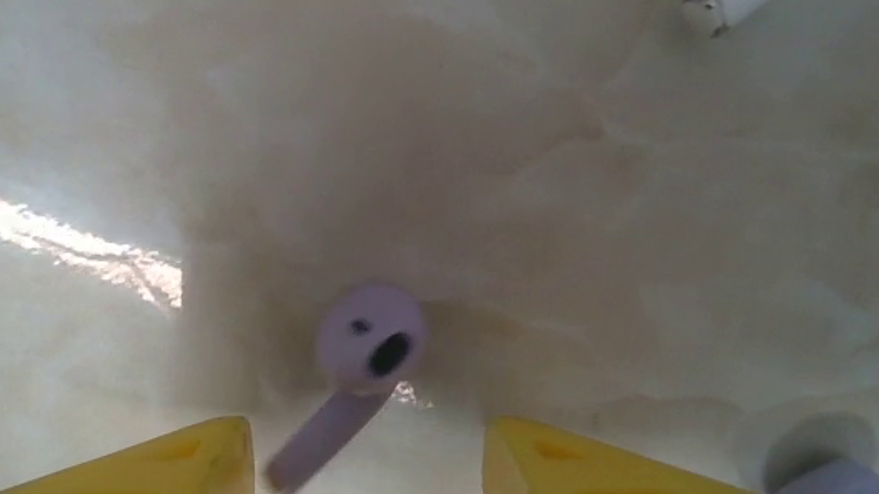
**Where is the pinkish earbud at (373,331) relative to my fingertips, in my own frame in meters? Answer in a sentence.**
My fingers reach the pinkish earbud at (373,331) once I move 0.001 meters to the right, 0.015 meters up and 0.007 meters forward.

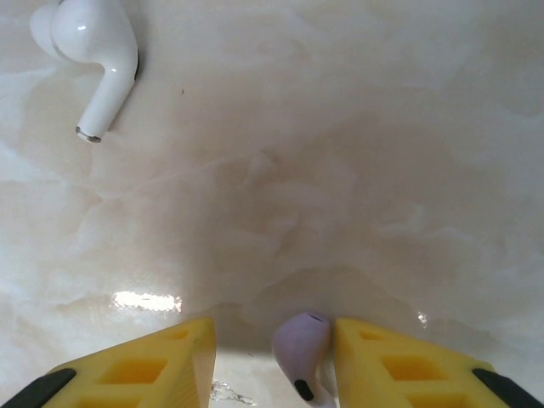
**Where is the earbud at (76,30) relative to my fingertips, in my own frame in meters? Answer in a sentence.**
My fingers reach the earbud at (76,30) once I move 0.041 meters to the left, 0.076 meters up and 0.010 meters forward.

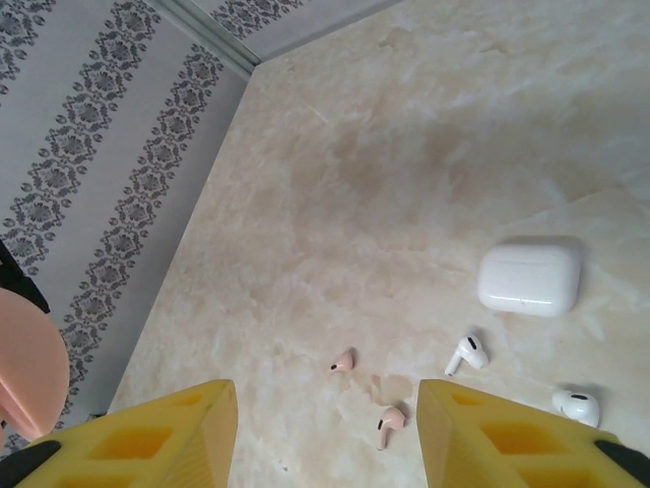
**Where is the pinkish earbud at (393,419) relative to my fingertips, in my own frame in meters? Answer in a sentence.**
My fingers reach the pinkish earbud at (393,419) once I move 0.049 meters to the right, 0.161 meters down and 0.134 meters forward.

